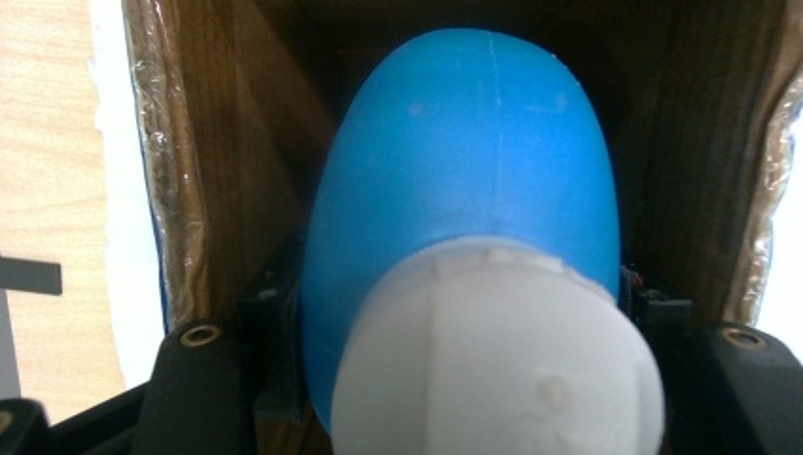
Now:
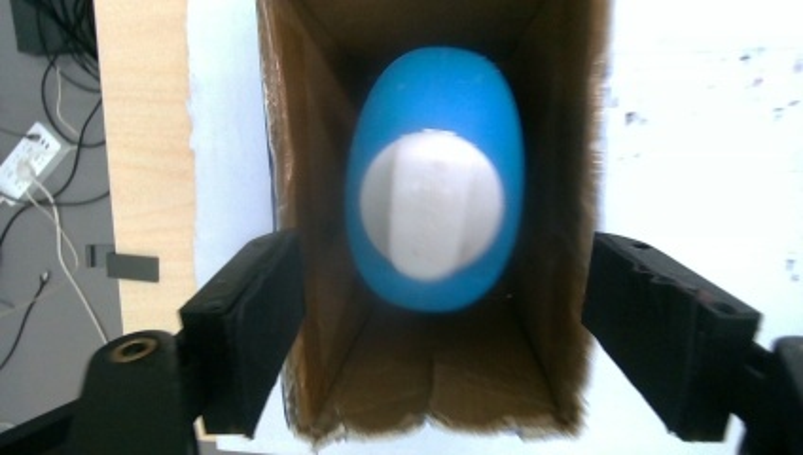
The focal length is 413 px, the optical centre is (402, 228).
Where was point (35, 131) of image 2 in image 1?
out of view
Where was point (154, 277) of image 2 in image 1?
[55, 289]
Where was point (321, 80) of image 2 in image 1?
[266, 63]
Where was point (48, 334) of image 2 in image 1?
out of view
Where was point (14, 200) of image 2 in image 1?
out of view
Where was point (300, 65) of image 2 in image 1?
[223, 40]
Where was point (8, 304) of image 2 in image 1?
out of view
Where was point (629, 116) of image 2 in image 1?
hidden
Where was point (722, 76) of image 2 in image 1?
hidden
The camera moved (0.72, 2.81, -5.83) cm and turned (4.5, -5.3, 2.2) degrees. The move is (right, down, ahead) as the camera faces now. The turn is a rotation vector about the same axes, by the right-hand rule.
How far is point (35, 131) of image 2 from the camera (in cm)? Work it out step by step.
Match in image 1: out of view, so can't triangulate
Depth ≈ 101.6 cm
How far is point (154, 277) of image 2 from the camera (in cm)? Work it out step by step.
Match in image 1: (55, 289)
Lens distortion: small
Without the rotation = (55, 289) rotated by (-4.5, 5.3, -2.2) degrees = (114, 329)
Parallax in y = 329 - 277 = 52 px
Pixels from centre = 329 - 228 = 101 px
Depth = (focal length * move down - pixels from centre * move ahead) / parallax = (413 * 2.81 - 101 * (-5.83)) / 52 = (1160.53 - (-588.83)) / 52 = 1749.36 / 52 = 33.6 cm
